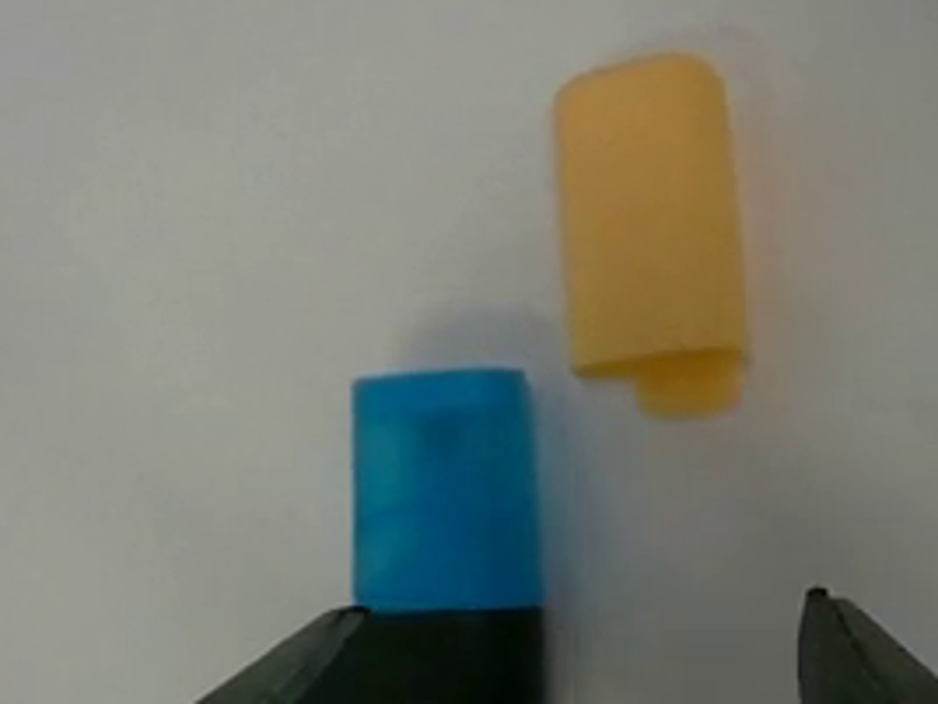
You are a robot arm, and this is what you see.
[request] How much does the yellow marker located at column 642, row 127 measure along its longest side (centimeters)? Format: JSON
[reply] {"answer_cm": 4.6}
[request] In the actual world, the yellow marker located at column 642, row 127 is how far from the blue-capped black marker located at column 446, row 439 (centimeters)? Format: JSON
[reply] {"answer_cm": 4.7}
